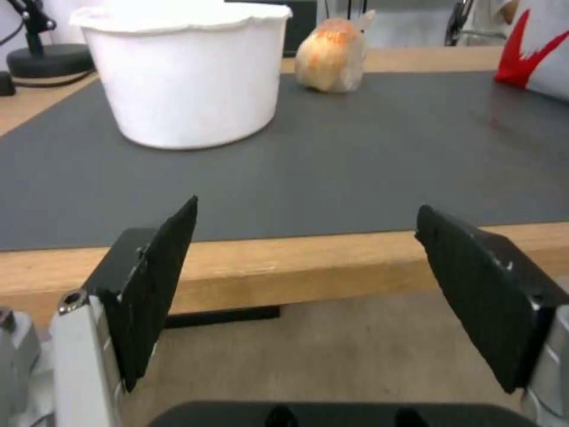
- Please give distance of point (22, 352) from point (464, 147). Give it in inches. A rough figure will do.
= 14
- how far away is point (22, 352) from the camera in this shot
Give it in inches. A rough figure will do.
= 3
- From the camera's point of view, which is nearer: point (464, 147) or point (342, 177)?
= point (342, 177)
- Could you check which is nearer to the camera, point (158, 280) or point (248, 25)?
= point (158, 280)
